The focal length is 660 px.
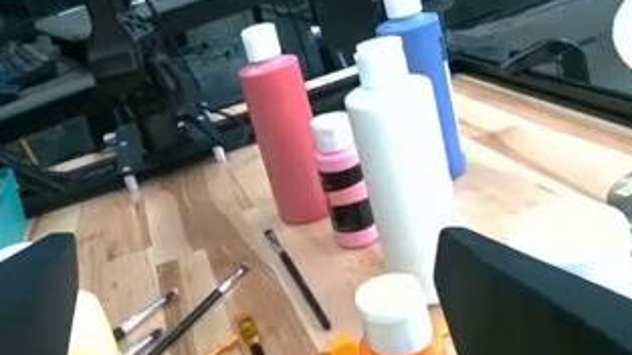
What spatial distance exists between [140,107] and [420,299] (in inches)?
21.70

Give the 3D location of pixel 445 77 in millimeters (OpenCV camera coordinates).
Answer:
(102, -82, 548)

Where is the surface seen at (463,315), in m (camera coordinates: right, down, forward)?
(0.021, 0.020, 0.103)

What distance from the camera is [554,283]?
9.0 cm

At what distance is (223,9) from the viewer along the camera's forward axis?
3.820 feet

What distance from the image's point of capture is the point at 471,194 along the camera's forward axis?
0.54m

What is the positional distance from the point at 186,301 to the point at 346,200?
140 millimetres

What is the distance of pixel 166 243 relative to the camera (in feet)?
1.91

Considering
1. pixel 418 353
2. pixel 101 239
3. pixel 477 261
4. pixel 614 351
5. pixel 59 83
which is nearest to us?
pixel 614 351

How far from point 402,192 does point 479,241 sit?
28.5cm

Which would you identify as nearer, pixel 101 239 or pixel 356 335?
pixel 356 335

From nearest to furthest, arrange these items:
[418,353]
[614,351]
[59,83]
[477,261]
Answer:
[614,351] < [477,261] < [418,353] < [59,83]

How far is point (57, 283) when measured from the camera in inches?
3.51

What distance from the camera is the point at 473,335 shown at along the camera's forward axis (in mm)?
100

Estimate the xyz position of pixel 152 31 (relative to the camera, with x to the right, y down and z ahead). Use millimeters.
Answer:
(-184, -165, 709)

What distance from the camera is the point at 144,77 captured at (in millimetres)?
704

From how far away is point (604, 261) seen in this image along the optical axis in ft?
0.52

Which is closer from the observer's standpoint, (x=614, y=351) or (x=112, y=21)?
(x=614, y=351)

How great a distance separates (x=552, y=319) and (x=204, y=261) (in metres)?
0.47

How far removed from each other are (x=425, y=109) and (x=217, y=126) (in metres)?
0.48

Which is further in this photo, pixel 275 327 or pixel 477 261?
pixel 275 327

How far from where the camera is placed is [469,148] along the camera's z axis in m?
0.62

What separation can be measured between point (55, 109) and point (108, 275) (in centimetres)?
61.6
